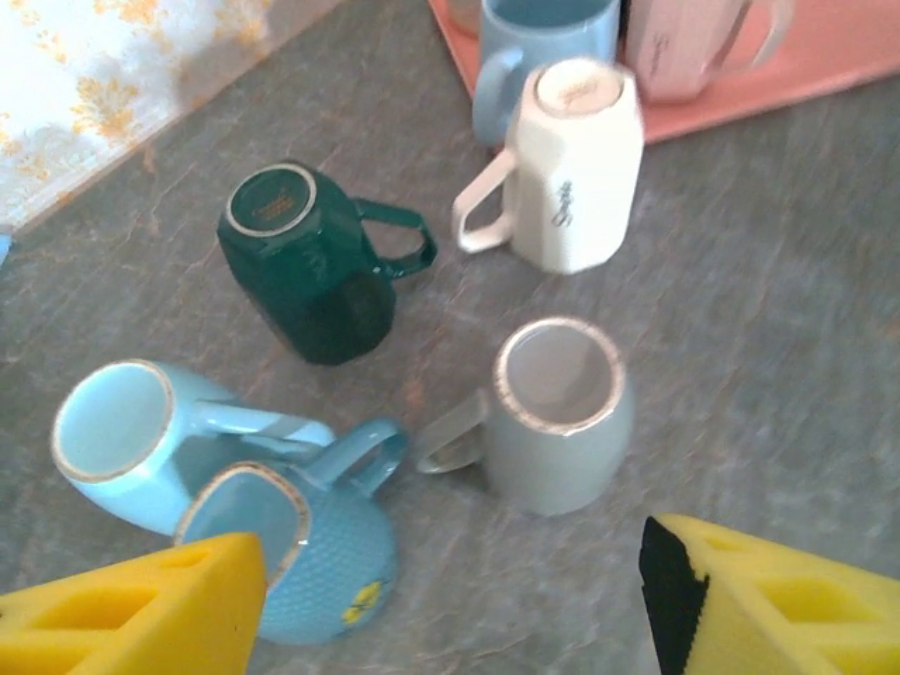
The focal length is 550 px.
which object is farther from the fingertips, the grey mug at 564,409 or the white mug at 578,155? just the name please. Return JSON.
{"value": "white mug"}
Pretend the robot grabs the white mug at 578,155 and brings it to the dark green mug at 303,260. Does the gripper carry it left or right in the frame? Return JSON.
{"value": "left"}
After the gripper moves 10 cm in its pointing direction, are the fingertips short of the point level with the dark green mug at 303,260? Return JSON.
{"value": true}
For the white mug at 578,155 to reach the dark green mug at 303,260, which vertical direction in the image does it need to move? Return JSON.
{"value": "down"}
